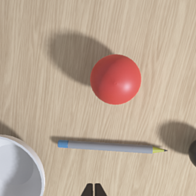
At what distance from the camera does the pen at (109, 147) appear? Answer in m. Approximately 0.26 m.
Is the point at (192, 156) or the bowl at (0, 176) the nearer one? Closer: the point at (192, 156)
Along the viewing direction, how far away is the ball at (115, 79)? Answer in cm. 20 cm or so.
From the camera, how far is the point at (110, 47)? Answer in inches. Its depth is about 10 in.
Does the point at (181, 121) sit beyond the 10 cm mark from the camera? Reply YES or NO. YES.
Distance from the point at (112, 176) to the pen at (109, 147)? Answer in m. That's roughly 0.05 m.
